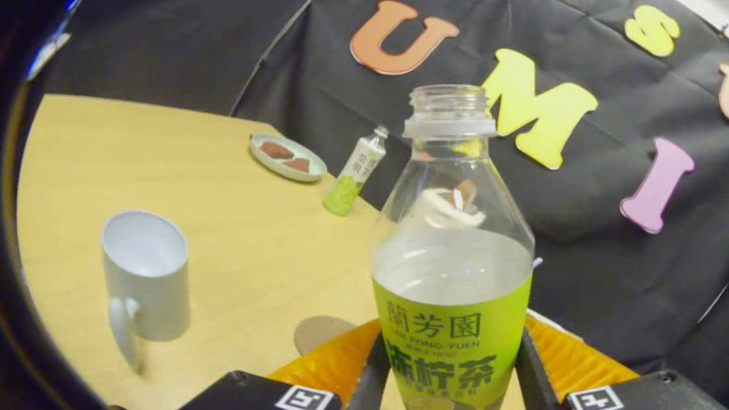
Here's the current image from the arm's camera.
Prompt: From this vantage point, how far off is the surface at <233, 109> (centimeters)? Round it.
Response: Roughly 105 cm

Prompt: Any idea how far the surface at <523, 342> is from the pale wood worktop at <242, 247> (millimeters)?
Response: Roughly 372 mm

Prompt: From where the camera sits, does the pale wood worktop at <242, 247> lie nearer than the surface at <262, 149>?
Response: Yes

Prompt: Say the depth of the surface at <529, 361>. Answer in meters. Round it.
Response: Roughly 0.08 m

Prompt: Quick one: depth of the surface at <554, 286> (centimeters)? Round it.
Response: Roughly 65 cm

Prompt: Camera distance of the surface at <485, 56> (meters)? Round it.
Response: Roughly 0.72 m

